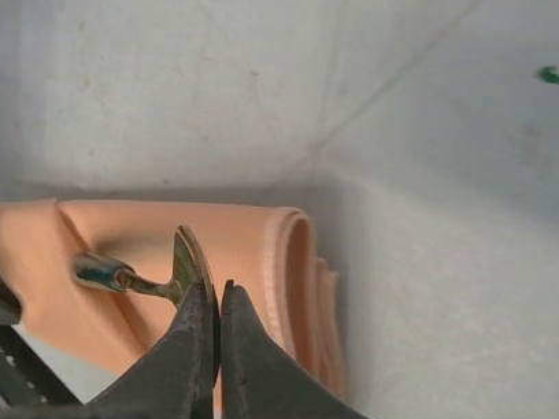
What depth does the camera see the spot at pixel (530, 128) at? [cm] That's 16.2 cm.
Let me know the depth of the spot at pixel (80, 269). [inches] About 10.0 in from the camera.
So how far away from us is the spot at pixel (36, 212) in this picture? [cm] Estimated at 30.9 cm.
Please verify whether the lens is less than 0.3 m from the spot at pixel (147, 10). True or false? True.
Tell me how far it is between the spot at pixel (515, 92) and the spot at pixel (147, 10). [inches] Best guess: 6.2 in.
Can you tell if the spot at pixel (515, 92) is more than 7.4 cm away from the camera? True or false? True.
